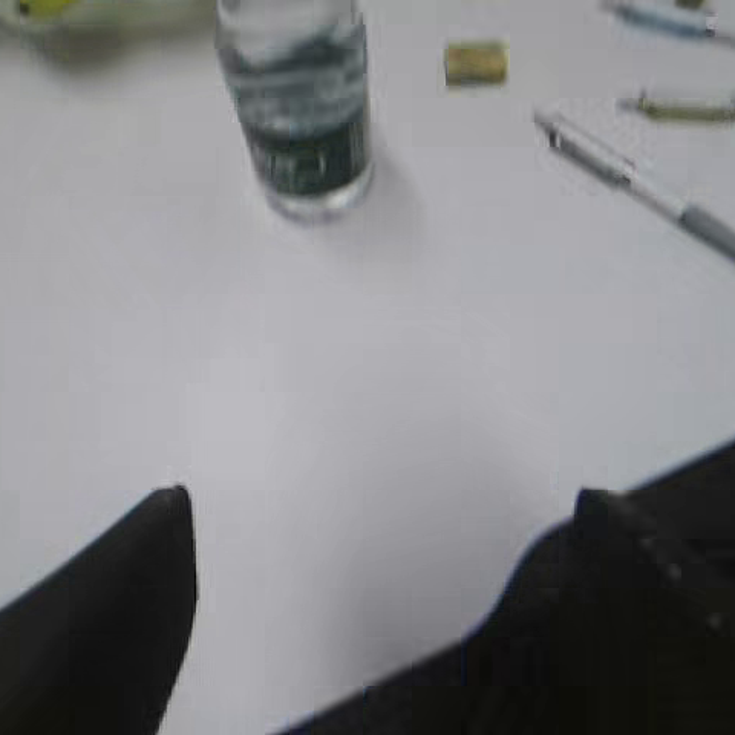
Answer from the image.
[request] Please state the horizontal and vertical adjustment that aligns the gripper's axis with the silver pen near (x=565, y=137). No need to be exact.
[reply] 10 cm right and 3 cm up
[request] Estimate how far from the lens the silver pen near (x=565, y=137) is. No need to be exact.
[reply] 40 cm
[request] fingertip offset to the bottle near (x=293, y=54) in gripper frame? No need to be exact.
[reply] 3 cm left, 7 cm up and 18 cm forward
